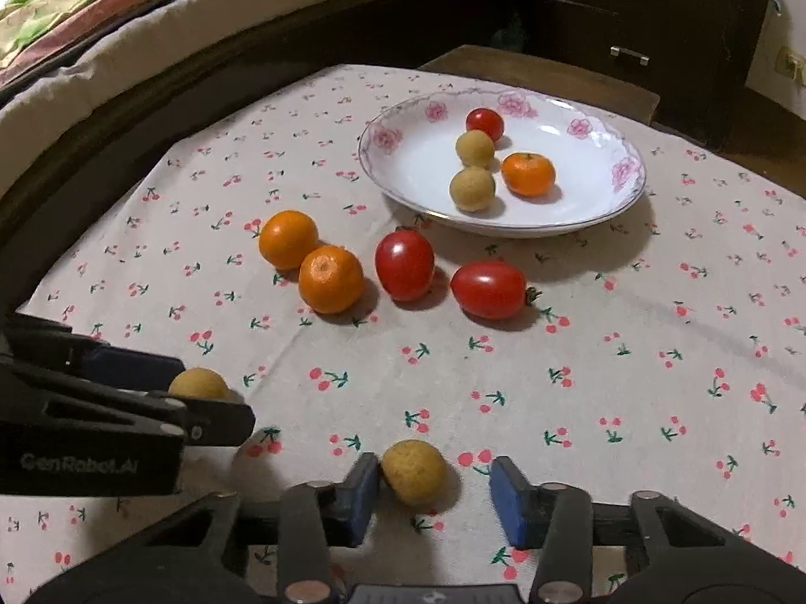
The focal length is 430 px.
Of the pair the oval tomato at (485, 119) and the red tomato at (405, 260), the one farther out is the oval tomato.
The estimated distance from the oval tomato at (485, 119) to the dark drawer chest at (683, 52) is eighty-four centimetres.
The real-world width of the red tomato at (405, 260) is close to three centimetres.
